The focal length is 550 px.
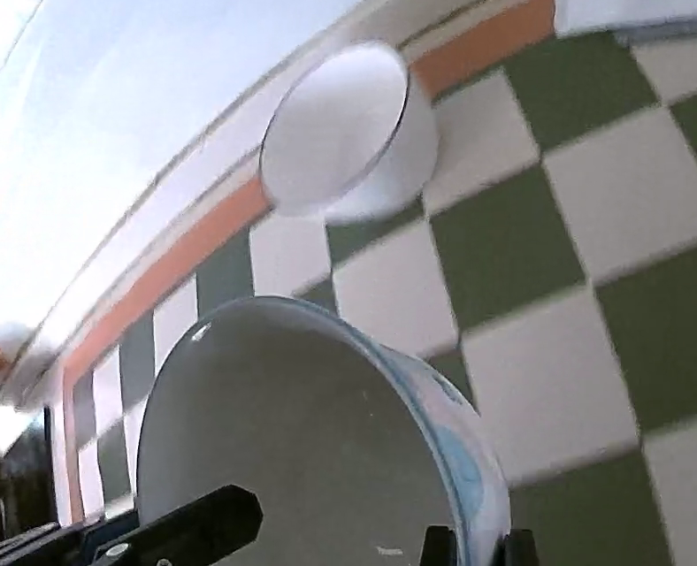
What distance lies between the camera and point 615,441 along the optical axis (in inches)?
8.26

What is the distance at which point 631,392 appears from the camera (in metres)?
0.21

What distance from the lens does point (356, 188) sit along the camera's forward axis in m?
0.28

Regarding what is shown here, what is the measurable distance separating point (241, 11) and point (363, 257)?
0.19m

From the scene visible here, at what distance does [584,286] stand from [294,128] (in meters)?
0.20

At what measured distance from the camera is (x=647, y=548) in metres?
0.19

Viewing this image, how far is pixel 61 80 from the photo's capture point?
343mm

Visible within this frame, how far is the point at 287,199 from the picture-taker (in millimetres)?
319

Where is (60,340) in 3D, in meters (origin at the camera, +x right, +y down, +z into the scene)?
(-0.382, 0.053, 0.647)

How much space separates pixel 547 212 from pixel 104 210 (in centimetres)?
40.4

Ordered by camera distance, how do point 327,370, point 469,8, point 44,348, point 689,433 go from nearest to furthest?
point 327,370 < point 689,433 < point 469,8 < point 44,348

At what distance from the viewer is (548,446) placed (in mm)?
229

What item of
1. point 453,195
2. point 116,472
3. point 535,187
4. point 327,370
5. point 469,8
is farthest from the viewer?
point 116,472

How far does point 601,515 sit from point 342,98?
277 mm

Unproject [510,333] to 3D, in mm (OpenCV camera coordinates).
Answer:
(79, 24, 257)

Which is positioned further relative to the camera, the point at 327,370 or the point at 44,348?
the point at 44,348

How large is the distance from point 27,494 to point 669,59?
86.3 centimetres

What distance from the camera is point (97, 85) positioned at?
36.0 cm

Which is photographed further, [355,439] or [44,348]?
[44,348]

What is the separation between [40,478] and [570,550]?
0.71 m

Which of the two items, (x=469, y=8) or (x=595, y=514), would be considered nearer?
(x=595, y=514)

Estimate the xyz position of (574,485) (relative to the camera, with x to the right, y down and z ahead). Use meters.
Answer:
(0.099, 0.089, 0.216)

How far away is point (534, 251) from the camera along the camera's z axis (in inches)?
10.31
